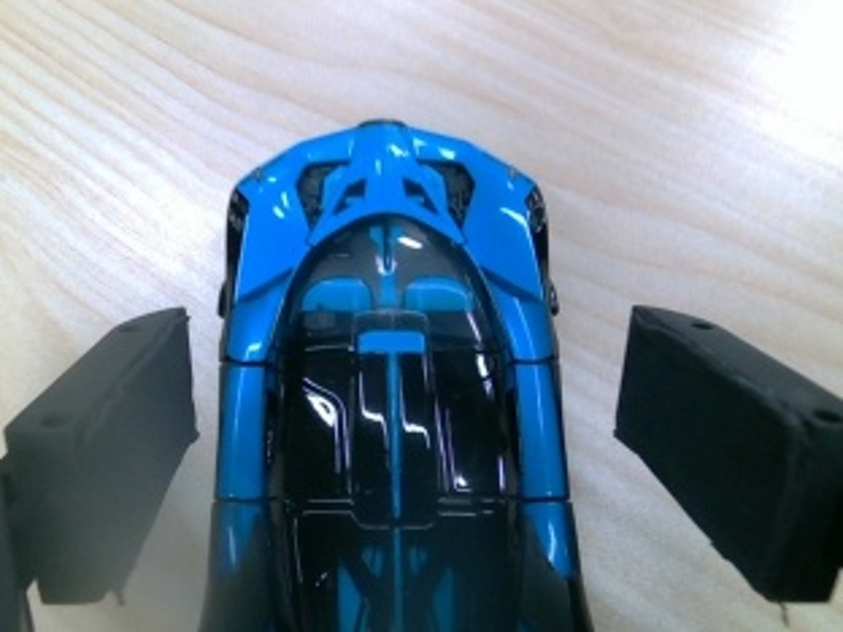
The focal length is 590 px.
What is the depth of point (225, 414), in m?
0.088
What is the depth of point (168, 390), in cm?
8.8
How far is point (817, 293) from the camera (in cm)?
13.8
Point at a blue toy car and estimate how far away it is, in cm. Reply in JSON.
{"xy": [393, 528], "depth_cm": 8.0}
